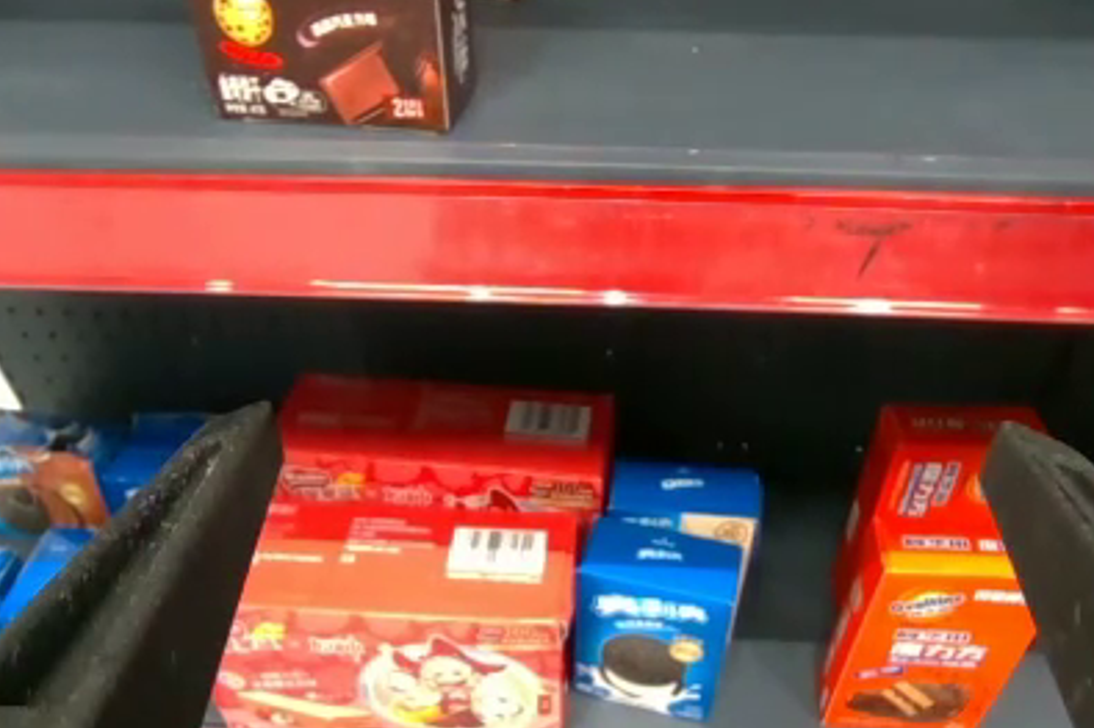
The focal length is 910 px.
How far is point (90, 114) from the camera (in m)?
0.342
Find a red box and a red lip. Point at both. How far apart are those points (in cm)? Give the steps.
Red box: pixel (411, 585), depth ≈ 53.0 cm
Red lip: pixel (588, 236), depth ≈ 31.2 cm
Gap in the image plane ≈ 17.1 cm
Depth gap = 53.0 − 31.2 = 21.8 cm
Straight-line distance = √(gap in the image plane² + depth gap²) = √(17.1² + 21.8²) = 27.7 cm
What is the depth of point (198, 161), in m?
0.315
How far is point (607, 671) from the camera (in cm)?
62.3
